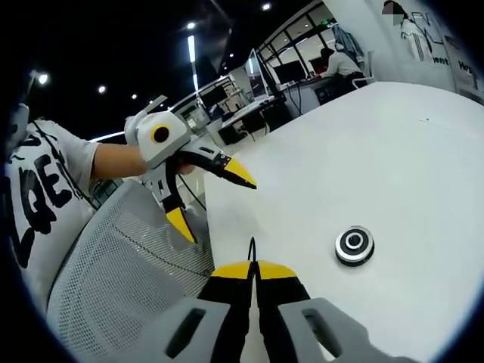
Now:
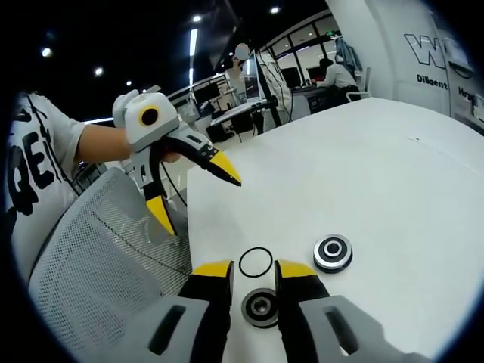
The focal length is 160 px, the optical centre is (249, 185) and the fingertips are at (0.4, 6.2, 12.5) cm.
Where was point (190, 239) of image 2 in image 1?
[212, 242]
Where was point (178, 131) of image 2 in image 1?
[190, 145]
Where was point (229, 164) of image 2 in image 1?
[243, 169]
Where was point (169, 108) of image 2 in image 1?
[178, 125]
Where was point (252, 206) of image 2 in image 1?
[271, 205]
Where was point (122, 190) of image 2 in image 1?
[140, 201]
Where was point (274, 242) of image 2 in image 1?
[294, 239]
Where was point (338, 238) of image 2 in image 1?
[359, 229]
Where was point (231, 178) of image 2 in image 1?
[246, 182]
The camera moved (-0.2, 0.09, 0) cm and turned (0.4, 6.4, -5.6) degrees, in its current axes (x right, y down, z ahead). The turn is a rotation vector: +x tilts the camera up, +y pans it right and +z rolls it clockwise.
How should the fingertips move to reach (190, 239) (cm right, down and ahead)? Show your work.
Match in image 1: (212, 242)
Lens distortion: small
Corrected for the turn = (212, 242) rotated by (-0.4, -6.4, 5.6) degrees = (187, 240)
Parallax in x = 187 - 190 = -3 px, too small to triangulate
Depth by eye: about 25.2 cm
Right of the camera: about -10.1 cm
Down from the camera: about 9.3 cm
Offset = (right, down, depth) - fingertips = (-10.1, 9.3, 25.2) - (0.4, 6.2, 12.5) = (-10.5, 3.1, 12.7) cm
Between the fingers? no
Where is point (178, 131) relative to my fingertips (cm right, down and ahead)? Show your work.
Match in image 1: (190, 145)
Lens distortion: too large to triangulate
Depth by eye: about 20.0 cm
Right of the camera: about -9.9 cm
Down from the camera: about -7.5 cm
Offset = (right, down, depth) - fingertips = (-9.9, -7.5, 20.0) - (0.4, 6.2, 12.5) = (-10.3, -13.7, 7.5) cm
Between the fingers? no
